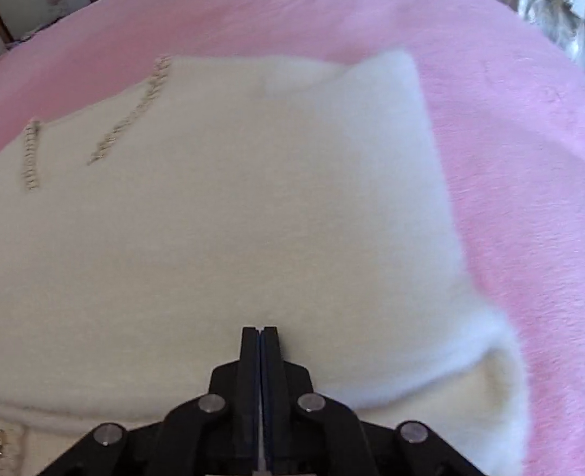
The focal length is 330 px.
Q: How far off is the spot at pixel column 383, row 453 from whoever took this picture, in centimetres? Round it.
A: 6
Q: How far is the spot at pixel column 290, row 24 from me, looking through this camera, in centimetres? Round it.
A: 33
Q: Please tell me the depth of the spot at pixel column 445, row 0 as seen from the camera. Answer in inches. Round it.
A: 13
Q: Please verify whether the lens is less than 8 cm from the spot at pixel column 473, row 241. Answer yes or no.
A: No
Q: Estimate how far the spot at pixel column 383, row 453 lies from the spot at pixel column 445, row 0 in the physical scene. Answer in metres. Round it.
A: 0.51
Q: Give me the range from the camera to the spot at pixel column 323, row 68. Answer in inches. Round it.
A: 9
